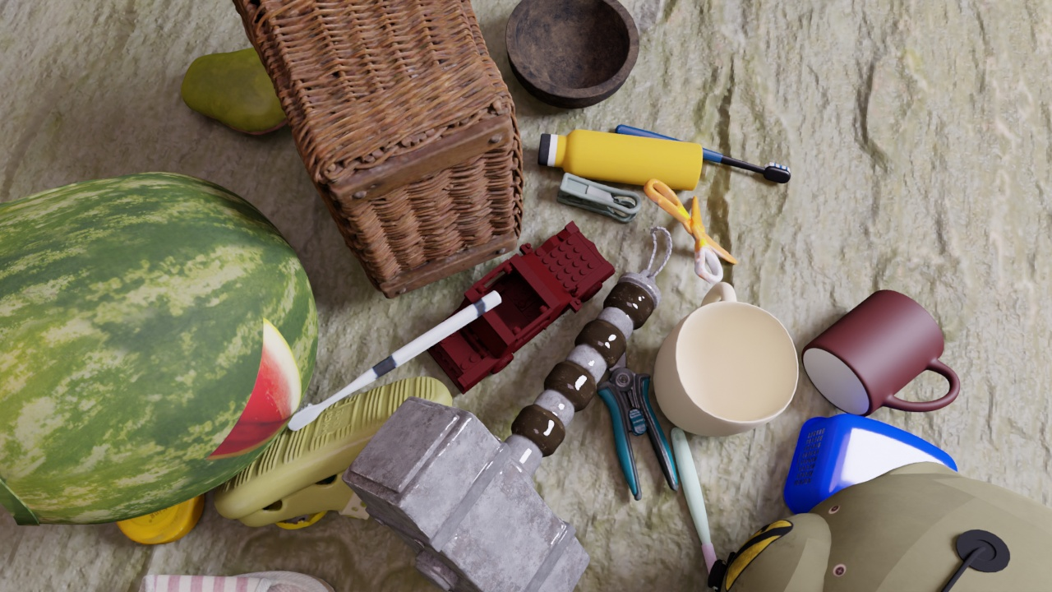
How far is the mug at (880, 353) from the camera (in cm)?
61.5
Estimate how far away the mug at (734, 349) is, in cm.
60.2
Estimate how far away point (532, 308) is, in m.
0.597
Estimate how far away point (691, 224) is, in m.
0.640
